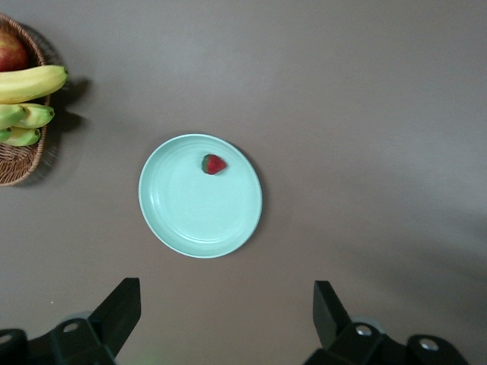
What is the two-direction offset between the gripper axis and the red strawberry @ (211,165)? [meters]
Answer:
0.041 left / 0.068 up
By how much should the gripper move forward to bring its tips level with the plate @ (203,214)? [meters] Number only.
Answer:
0.320
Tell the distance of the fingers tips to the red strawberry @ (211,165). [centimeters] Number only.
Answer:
29.2
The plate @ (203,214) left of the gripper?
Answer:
Yes.
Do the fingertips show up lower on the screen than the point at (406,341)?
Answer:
No.
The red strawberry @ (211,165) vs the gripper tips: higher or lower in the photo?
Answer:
Higher.
